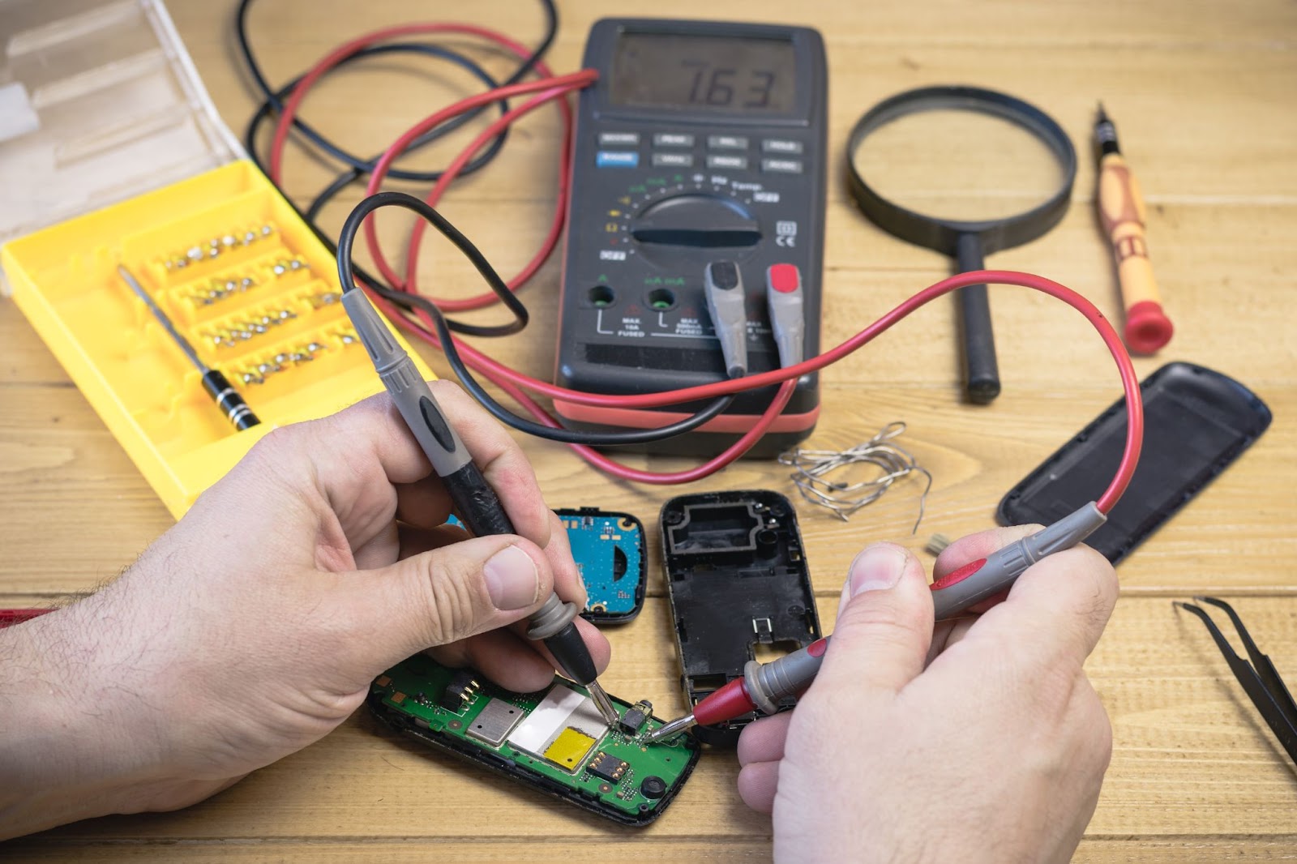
1. Estimate the magnifying glass's real width, not how big it looks in the image. Use metres. Digits only.
0.090
2. Jaw opening for the black phone housing at (1167,455)? Use metres. Digits only.
0.043
3. Before I pick it up, is the digital multimeter wider than 0.04 m? True or false?
True
4. Report the longest visible dimension of the black phone housing at (1167,455). Use metres. Digits only.
0.101
5. In the real world, how long is the digital multimeter? Use metres. Digits only.
0.162
